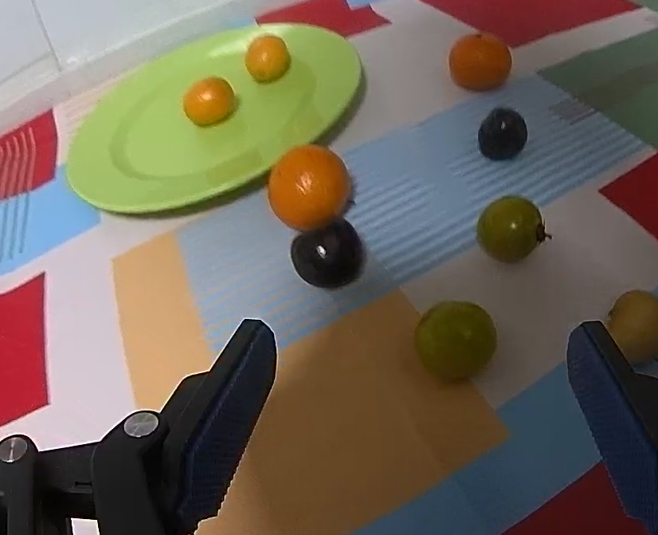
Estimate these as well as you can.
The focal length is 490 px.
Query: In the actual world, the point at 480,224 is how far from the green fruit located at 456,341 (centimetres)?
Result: Around 6 centimetres.
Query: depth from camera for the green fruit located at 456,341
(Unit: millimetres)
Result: I'd say 162 millimetres.
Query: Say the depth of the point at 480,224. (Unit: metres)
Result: 0.20 metres from the camera.
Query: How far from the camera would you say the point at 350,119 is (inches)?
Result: Around 12 inches.
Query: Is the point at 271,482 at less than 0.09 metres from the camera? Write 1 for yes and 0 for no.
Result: 0
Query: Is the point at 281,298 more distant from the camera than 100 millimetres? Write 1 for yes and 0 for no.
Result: 1
